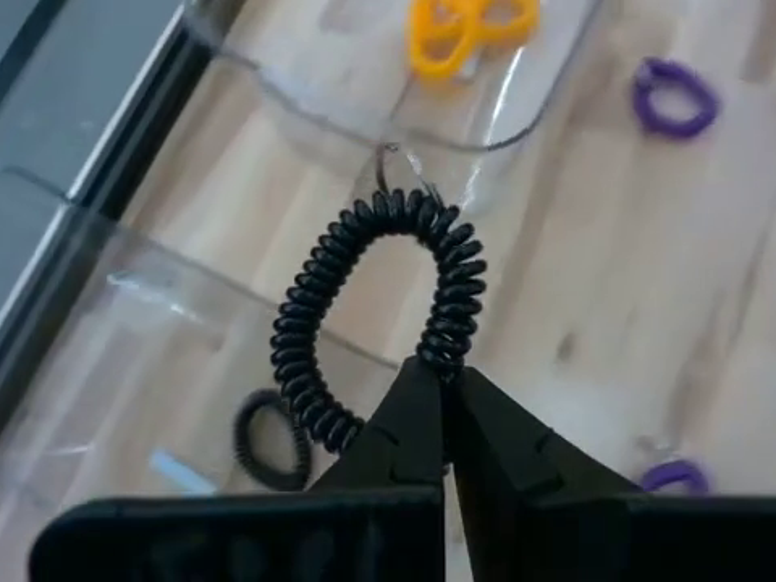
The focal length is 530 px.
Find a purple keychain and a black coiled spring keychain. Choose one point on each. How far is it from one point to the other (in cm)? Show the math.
Purple keychain: pixel (662, 73), depth: about 34.5 cm
Black coiled spring keychain: pixel (409, 215), depth: about 11.5 cm
Difference across the image: about 21.5 cm
Depth difference = 34.5 - 11.5 = 23.0 cm
Straight-line distance = sqrt(difference across the image^2 + depth difference^2) = sqrt(21.5^2 + 23.0^2) = 31.5 cm
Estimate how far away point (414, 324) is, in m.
0.329
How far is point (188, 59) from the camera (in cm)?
38.3
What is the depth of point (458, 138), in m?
0.362
